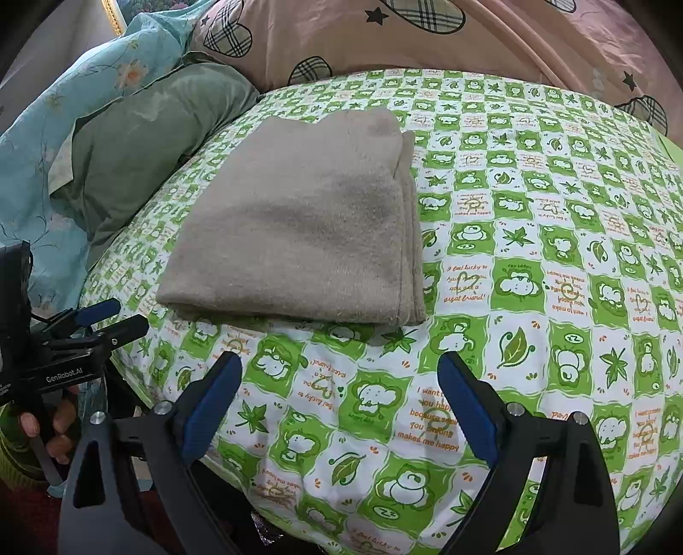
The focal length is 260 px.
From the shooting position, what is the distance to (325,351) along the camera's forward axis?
176 millimetres

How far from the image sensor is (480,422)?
6.8 centimetres

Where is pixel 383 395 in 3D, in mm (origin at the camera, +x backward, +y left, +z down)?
(-144, -27, 67)

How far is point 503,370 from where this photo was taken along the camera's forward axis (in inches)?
4.77

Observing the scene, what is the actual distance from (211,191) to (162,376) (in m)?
0.188

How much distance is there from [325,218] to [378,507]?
0.636ft

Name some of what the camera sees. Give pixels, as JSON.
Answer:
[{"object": "blue floral cover", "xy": [51, 141]}]

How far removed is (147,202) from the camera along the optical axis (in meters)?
0.454

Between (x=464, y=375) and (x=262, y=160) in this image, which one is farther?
(x=262, y=160)

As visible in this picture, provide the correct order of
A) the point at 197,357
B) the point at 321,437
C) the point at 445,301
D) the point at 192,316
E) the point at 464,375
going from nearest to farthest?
1. the point at 464,375
2. the point at 321,437
3. the point at 445,301
4. the point at 197,357
5. the point at 192,316

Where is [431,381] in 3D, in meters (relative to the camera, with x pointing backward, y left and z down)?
(-0.136, -0.053, 0.057)

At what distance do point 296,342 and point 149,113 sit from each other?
0.607m

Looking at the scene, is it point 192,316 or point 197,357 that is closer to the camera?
point 197,357

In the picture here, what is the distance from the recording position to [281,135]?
0.292 meters

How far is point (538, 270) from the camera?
14.5cm

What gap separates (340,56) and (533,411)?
0.650 metres

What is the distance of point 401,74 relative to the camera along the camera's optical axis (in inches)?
15.45

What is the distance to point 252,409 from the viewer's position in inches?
6.55
